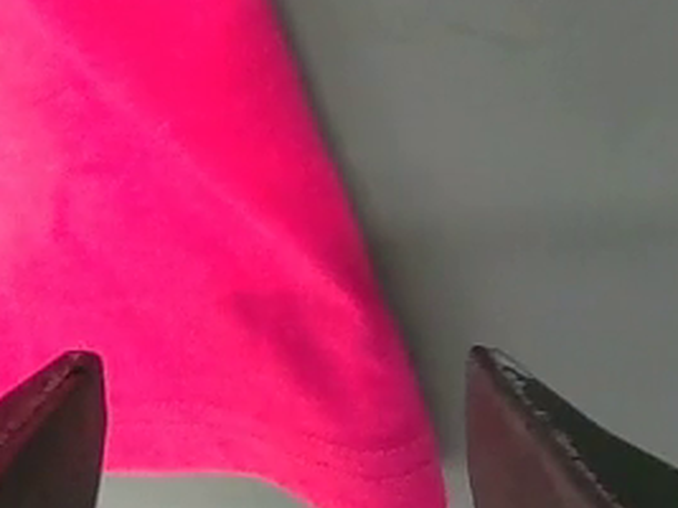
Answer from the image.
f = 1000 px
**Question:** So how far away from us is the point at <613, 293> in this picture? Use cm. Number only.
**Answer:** 16.0

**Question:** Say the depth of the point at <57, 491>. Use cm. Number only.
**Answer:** 11.8

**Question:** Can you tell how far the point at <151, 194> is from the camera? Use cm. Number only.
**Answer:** 17.8

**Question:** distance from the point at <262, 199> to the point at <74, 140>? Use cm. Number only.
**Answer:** 3.9

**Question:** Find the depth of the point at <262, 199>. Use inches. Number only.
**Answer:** 6.5

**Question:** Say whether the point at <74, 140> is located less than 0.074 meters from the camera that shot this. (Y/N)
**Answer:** N.

